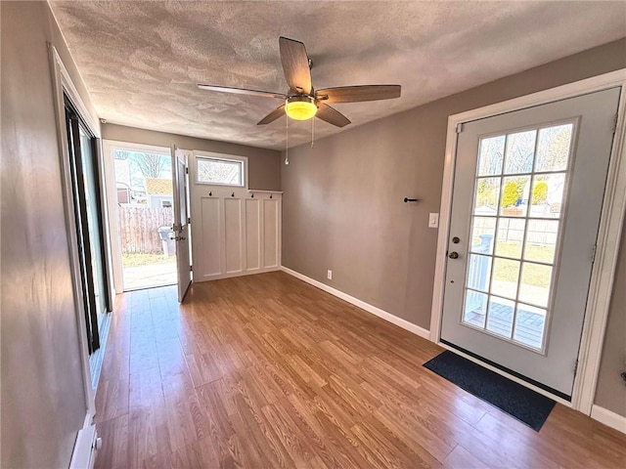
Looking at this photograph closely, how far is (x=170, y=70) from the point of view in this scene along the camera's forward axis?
6.25 ft

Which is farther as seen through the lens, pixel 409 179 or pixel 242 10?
pixel 409 179

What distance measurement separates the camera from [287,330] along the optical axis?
264 centimetres

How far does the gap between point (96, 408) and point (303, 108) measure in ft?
7.77

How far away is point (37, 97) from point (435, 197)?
2727 mm

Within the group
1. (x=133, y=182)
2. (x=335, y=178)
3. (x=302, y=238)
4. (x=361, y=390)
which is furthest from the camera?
(x=133, y=182)

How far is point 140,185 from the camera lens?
5.71 m

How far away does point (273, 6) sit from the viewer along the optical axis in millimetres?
1276

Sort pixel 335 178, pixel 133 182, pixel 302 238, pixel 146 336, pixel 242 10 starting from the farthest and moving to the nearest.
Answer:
pixel 133 182
pixel 302 238
pixel 335 178
pixel 146 336
pixel 242 10

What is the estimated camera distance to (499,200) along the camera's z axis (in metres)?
1.98

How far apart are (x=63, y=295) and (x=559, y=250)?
298 cm

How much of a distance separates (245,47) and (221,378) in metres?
2.35

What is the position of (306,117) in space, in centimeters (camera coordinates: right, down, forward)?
(-4, -81, 173)

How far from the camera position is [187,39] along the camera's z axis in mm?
1549

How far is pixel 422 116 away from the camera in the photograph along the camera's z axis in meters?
2.49

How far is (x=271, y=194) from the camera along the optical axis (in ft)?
15.5

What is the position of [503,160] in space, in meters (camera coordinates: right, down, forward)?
(1.48, -0.57, 1.95)

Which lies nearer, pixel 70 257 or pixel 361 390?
pixel 70 257

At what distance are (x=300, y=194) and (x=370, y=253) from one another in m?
1.75

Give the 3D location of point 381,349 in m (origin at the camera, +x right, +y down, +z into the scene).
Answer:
(0.65, 1.08, 2.35)

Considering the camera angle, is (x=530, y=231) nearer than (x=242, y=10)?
No

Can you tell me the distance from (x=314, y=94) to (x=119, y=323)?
302cm

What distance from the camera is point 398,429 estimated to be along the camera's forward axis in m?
1.52
